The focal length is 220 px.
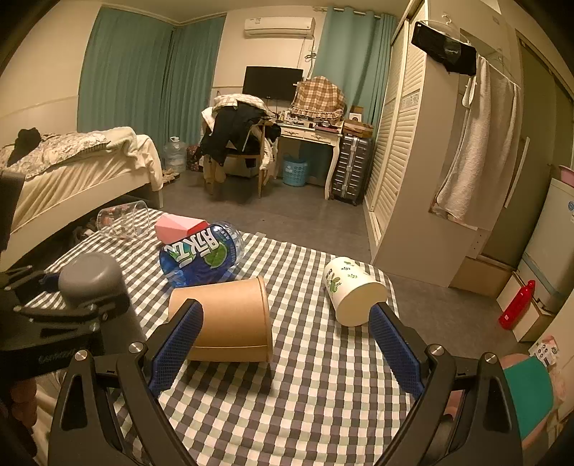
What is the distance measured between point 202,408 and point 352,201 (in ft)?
7.570

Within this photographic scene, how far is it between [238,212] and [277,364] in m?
1.592

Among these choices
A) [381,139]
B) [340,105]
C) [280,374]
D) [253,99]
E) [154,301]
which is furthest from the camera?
[340,105]

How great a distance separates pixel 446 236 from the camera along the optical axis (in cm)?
104.3

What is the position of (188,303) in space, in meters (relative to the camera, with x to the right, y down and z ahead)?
(-0.049, 0.032, 0.100)

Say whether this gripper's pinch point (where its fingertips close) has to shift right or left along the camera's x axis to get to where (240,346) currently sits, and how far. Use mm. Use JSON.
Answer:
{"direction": "left", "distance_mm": 39}

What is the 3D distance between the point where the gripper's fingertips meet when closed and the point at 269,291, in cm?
17.5

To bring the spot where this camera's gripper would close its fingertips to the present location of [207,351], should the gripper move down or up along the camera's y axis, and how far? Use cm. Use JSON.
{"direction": "down", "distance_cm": 5.7}

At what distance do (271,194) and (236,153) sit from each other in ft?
1.939

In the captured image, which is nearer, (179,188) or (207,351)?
(207,351)

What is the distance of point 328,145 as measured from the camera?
7.609 ft

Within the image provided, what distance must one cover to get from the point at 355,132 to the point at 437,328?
1844 millimetres

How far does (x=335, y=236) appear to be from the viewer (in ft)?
5.283

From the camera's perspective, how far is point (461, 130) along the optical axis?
0.768 metres

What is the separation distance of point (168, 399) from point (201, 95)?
3.469m

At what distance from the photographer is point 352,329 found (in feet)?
0.845

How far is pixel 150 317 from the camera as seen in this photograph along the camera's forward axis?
218 millimetres

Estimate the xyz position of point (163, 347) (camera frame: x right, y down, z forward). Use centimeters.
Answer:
(-4.8, 4.1, 6.8)

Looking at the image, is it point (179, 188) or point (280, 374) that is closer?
point (280, 374)

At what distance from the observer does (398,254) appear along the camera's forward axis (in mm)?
1187

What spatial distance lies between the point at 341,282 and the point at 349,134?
2.133 meters

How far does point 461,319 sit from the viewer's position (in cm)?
94.2

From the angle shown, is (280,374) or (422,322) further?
(422,322)

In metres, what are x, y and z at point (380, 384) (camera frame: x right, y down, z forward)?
(0.101, 0.157, 0.188)

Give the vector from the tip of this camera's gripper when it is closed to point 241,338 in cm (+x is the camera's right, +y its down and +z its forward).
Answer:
(-3.8, 4.2, 3.3)

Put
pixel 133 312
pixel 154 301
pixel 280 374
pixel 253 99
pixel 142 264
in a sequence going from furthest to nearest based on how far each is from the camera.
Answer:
pixel 253 99, pixel 142 264, pixel 154 301, pixel 280 374, pixel 133 312

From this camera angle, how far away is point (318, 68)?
6.564 ft
